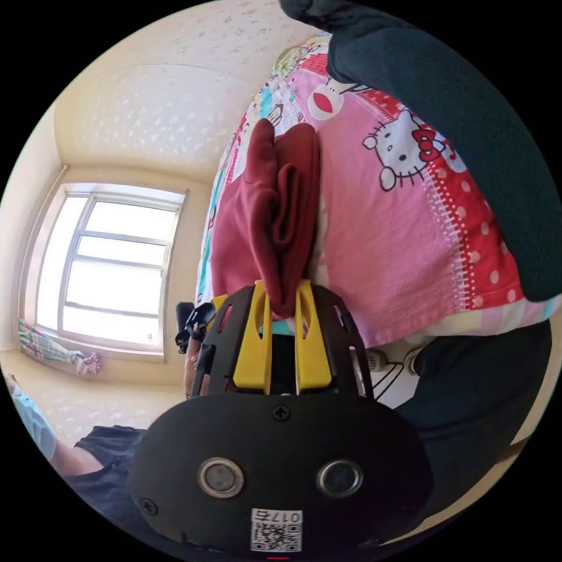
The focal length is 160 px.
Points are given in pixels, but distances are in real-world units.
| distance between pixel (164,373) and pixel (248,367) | 164.0 centimeters |
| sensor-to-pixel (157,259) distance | 143.0 centimeters |
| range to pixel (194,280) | 144.1 centimeters |
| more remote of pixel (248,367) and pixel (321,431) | pixel (248,367) |
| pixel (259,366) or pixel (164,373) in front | pixel (259,366) |
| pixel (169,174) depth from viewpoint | 134.4 centimeters |
